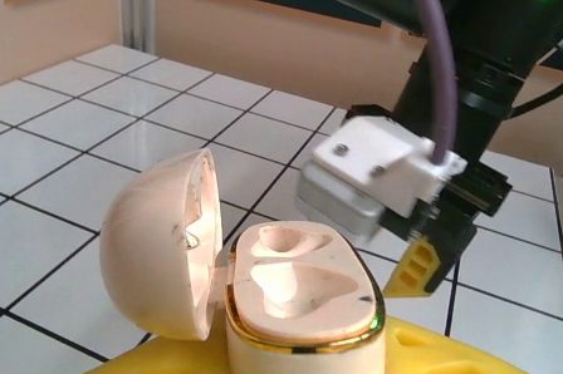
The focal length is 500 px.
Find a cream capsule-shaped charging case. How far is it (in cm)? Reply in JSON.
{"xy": [298, 295], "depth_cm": 7.6}
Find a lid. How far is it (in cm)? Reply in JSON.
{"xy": [161, 230], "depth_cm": 7.4}
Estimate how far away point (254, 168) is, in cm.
55.7
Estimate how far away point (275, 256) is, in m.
0.08
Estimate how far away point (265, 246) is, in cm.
8.8
